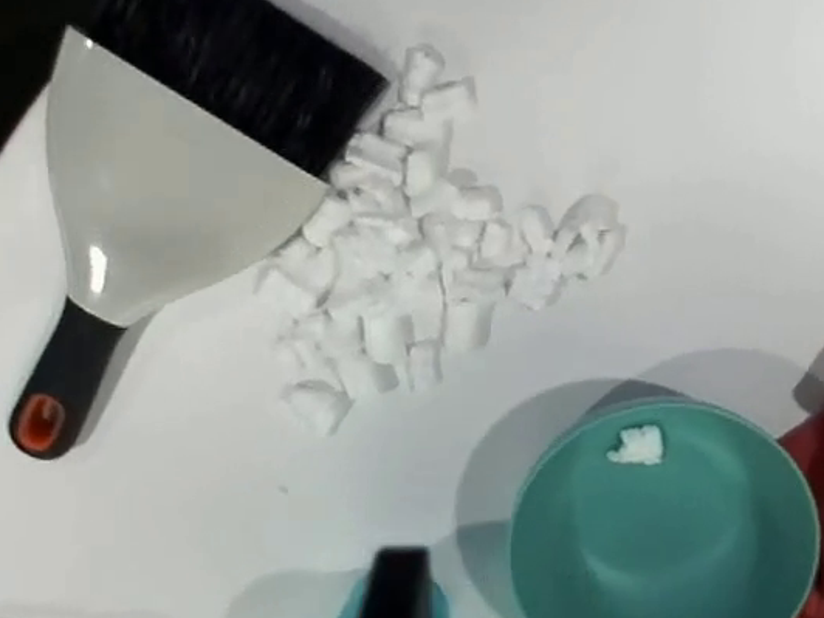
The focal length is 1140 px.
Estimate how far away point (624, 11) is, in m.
0.590
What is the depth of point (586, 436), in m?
0.664
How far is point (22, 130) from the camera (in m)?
0.610
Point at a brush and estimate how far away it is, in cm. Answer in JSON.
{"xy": [211, 99], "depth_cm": 57.7}
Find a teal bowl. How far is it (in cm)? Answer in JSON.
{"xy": [666, 553], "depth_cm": 69.4}
